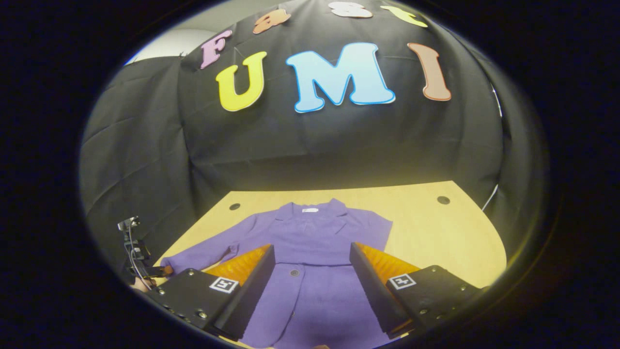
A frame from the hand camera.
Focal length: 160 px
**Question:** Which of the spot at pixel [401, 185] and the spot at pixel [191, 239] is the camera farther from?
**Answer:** spot at pixel [401, 185]

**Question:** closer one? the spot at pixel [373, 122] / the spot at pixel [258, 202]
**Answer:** spot at pixel [373, 122]

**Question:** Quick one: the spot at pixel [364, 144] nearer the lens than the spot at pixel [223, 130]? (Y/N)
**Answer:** Y

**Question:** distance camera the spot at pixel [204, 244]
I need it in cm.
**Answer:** 35.1

